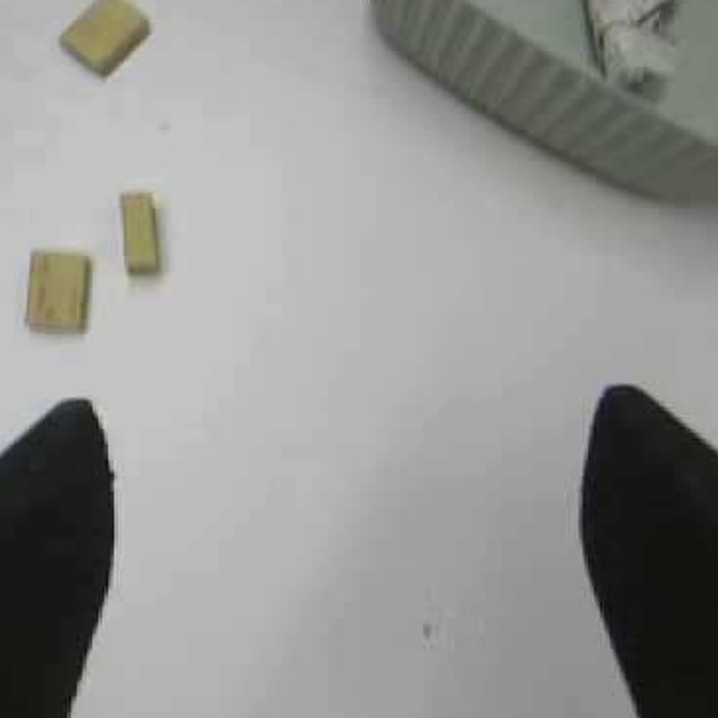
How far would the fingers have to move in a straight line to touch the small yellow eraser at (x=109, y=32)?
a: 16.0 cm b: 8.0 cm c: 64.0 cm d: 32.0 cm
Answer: d
